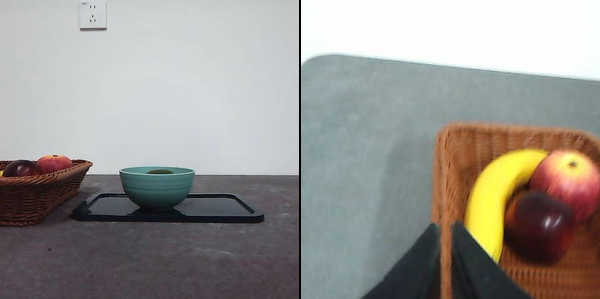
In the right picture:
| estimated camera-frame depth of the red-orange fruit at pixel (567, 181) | 390 mm |
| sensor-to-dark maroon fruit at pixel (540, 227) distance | 354 mm |
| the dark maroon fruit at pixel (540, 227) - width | 59 mm |
